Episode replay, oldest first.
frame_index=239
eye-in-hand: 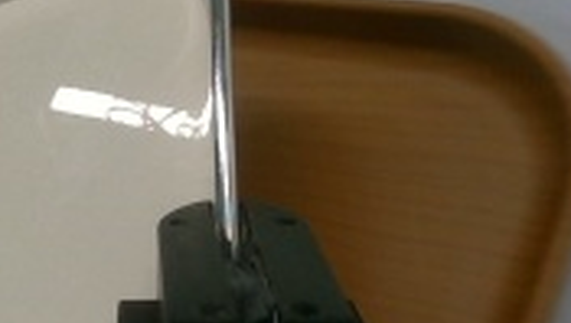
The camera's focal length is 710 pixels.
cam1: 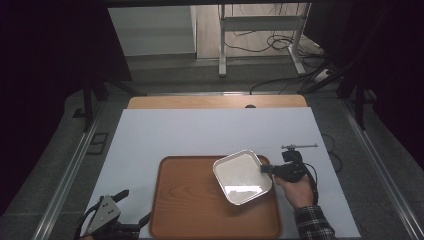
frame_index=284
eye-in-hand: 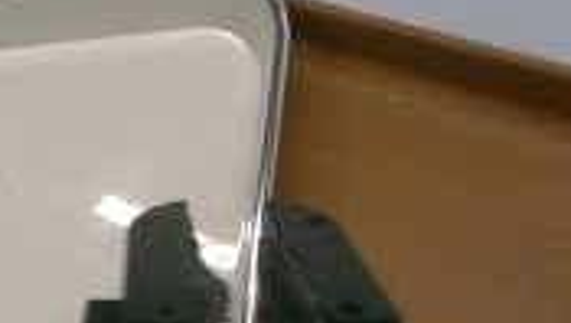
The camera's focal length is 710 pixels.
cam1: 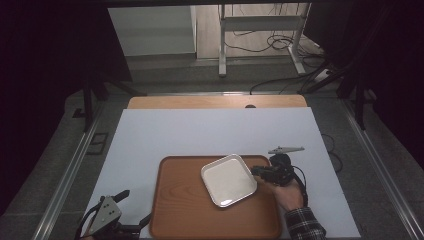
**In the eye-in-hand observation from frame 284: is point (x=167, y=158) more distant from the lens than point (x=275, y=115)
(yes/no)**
Yes.

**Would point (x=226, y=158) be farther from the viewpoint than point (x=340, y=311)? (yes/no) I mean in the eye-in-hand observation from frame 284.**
Yes.

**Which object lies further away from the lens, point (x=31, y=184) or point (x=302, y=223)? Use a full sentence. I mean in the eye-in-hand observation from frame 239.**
Ranking point (x=31, y=184) and point (x=302, y=223) by depth, the farther comes out as point (x=31, y=184).

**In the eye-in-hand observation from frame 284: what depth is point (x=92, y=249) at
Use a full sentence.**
Point (x=92, y=249) is at a depth of 16.1 centimetres.

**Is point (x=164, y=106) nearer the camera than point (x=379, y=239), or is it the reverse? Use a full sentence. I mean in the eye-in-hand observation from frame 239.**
Of point (x=379, y=239) and point (x=164, y=106), the one nearer the lens is point (x=379, y=239).

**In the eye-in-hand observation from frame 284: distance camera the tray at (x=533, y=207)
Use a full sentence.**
Seen from the camera, the tray at (x=533, y=207) lies at a depth of 14.5 centimetres.

